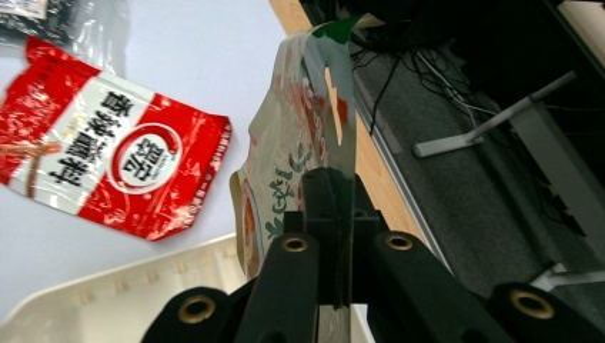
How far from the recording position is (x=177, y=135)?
1.135 ft

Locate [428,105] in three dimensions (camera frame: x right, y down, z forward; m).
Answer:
(0.700, -0.367, 1.709)

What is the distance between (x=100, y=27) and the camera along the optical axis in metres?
0.36

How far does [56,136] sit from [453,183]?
158.0cm

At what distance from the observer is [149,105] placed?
1.152 ft

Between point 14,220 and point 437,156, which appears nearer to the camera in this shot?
point 14,220

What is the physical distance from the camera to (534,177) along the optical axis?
5.962ft

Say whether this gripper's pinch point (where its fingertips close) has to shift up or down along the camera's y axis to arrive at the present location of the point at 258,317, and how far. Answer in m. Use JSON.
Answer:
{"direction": "down", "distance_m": 0.017}

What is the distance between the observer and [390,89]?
1.63 meters

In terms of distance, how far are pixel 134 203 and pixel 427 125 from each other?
5.208 feet

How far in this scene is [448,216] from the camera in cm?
143.4

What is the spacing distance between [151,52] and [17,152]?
183mm

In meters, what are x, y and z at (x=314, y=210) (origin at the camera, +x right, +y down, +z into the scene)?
(0.003, 0.010, 0.081)

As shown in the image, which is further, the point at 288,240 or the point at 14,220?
the point at 14,220

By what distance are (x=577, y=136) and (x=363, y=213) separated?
1.77 m

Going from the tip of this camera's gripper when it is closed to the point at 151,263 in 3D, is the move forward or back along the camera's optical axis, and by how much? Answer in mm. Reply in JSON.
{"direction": "forward", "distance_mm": 142}

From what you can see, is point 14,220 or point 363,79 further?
point 363,79

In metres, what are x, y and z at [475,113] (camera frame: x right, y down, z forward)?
(1.038, -0.345, 1.842)

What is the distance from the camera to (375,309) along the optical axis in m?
0.07

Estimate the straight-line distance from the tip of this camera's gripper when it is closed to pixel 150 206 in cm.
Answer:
25.3

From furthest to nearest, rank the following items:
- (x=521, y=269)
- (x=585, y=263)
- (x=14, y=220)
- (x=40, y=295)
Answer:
(x=585, y=263) → (x=521, y=269) → (x=14, y=220) → (x=40, y=295)

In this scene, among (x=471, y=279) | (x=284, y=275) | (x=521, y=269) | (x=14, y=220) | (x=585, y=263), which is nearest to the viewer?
(x=284, y=275)

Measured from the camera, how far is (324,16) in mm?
1500

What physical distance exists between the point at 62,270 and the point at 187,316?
28.8 cm

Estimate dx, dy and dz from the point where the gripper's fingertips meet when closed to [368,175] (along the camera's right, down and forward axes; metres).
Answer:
(0.089, -0.001, 0.342)

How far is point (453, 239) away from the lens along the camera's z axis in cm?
139.0

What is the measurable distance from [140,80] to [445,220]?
1.39m
